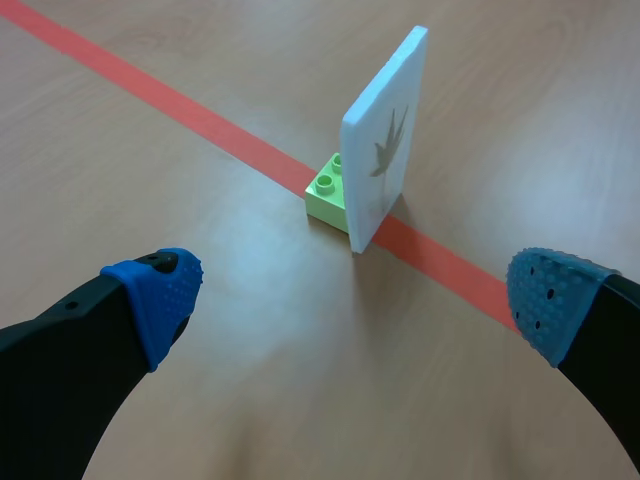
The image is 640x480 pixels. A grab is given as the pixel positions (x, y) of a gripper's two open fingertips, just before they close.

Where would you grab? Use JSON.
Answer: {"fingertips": [[321, 116], [438, 163]]}

